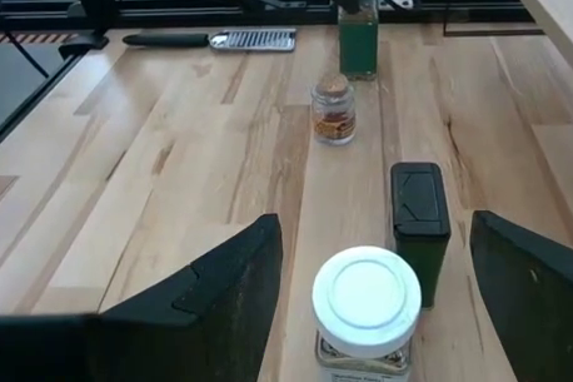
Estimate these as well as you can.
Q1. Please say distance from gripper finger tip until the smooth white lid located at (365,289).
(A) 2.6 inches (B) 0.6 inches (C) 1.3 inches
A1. A

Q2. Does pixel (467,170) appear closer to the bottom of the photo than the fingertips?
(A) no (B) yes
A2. A

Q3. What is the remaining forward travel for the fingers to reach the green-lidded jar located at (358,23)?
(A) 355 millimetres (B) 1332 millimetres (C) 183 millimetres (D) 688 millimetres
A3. A

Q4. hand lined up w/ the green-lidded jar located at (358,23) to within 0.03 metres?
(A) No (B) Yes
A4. A

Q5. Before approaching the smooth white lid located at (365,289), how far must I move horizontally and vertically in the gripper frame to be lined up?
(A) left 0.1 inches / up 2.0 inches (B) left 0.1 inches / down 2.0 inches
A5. B

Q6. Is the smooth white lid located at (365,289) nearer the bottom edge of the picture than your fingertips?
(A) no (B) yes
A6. B

